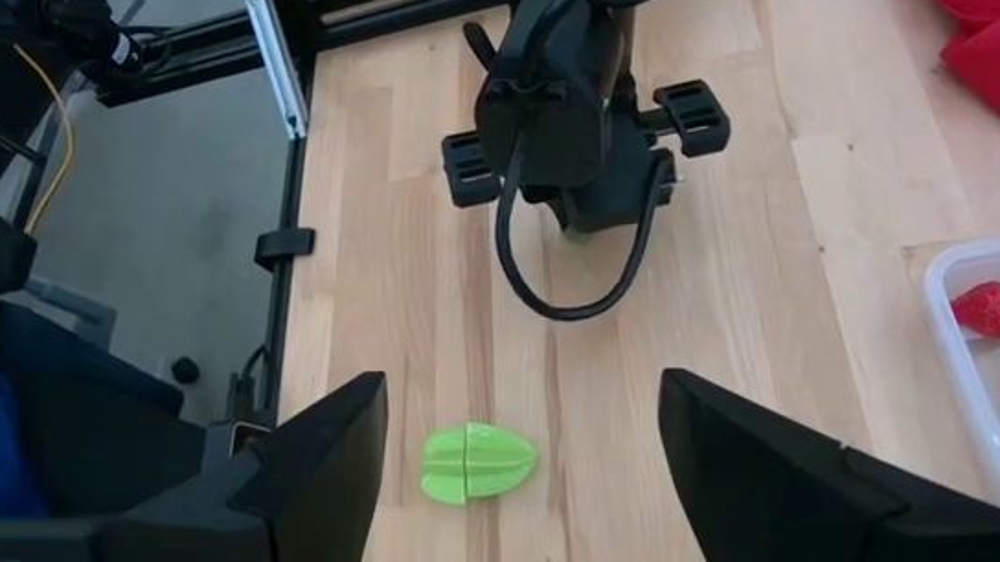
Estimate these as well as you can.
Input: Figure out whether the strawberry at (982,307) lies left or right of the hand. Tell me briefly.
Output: Right, as far as I can tell.
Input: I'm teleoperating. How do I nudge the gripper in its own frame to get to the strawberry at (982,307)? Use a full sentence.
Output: It's 29.7 cm to the right, 7.4 cm down and 22.7 cm forward.
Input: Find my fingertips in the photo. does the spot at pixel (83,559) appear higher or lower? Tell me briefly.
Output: The spot at pixel (83,559) is lower in the photo.
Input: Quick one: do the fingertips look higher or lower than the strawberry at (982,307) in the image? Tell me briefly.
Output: In the image, the fingertips appear lower than the strawberry at (982,307).
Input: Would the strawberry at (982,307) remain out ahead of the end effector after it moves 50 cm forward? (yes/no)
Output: No
